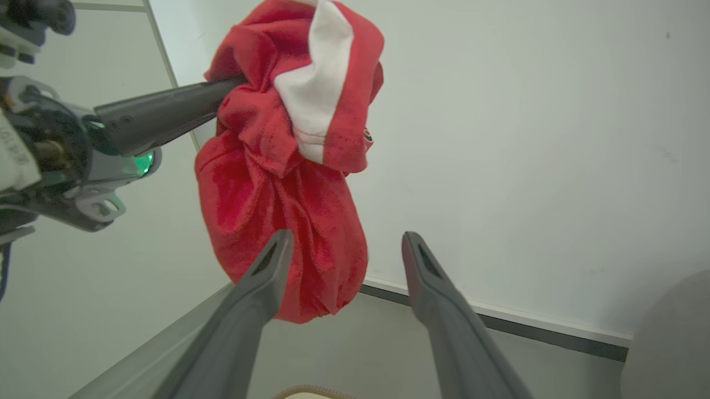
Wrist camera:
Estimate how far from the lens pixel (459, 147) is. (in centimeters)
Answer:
55.8 centimeters
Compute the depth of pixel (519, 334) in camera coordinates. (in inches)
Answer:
24.8 inches
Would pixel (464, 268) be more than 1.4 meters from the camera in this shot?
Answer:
No
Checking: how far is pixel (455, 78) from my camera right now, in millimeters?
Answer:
516 millimeters
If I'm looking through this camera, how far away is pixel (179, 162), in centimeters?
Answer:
81.2 centimeters
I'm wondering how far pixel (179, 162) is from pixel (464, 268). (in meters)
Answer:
0.846 meters
